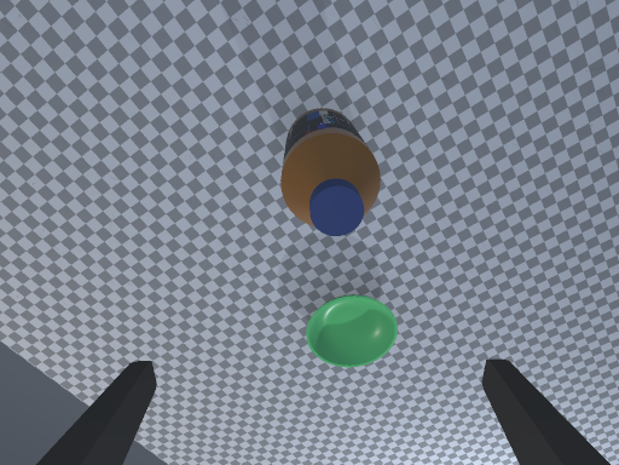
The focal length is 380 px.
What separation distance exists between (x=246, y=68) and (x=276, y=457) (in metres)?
0.516

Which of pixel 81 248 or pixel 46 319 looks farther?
pixel 46 319

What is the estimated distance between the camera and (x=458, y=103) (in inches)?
13.11

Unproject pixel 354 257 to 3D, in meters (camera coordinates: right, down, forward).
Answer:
(0.048, 0.026, 0.400)

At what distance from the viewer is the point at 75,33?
0.991ft

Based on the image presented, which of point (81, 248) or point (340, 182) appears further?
point (81, 248)

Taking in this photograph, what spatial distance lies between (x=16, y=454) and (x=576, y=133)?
2.345m

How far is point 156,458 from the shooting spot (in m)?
1.734

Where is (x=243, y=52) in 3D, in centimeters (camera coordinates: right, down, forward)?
(-5.5, -14.9, 31.1)

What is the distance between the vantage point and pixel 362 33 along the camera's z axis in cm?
30.7

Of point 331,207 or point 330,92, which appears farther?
point 330,92

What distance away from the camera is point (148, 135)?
13.33 inches

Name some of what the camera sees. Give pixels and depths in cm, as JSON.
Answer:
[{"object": "bottle", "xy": [328, 170], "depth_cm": 22.0}, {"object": "bowl", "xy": [352, 331], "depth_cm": 43.9}]

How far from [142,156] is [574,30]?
0.388m

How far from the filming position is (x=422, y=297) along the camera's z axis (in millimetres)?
425

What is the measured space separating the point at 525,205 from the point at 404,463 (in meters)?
0.418

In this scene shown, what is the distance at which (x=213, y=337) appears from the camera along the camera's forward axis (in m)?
0.443

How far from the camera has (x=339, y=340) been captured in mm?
443
